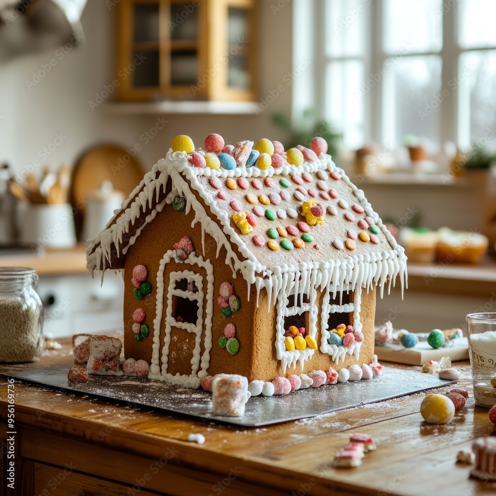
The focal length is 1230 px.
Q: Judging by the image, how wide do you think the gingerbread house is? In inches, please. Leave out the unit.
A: 11.7
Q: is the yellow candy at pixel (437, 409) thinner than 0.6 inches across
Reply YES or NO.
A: NO
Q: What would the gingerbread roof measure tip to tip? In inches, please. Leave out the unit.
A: 10.4
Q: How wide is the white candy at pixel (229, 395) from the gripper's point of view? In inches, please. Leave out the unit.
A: 1.2
